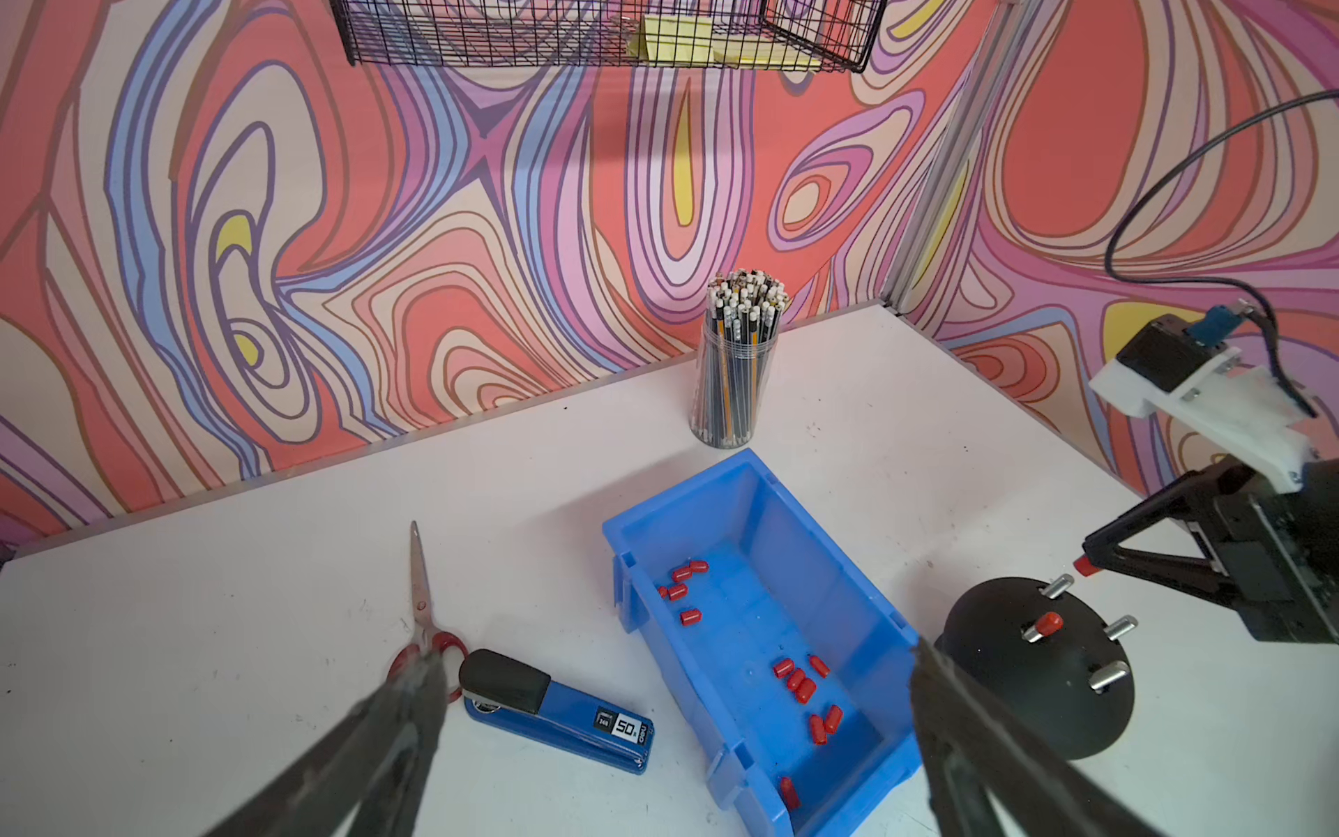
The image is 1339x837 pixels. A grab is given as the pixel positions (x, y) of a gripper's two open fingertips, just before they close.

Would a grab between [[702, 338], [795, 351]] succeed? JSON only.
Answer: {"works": false, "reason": "misses"}

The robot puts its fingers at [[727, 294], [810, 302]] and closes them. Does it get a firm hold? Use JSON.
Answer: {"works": false, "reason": "slips"}

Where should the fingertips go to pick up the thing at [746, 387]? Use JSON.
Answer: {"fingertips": [[700, 312], [787, 317]]}

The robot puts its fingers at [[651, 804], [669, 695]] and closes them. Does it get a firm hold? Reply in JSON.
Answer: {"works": false, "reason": "slips"}

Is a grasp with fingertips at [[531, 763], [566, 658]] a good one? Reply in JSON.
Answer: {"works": true}

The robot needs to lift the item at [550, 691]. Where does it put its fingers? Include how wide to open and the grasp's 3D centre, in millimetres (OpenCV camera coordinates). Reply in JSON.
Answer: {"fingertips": [[541, 748], [568, 675]], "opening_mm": 47, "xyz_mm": [-87, 209, 350]}

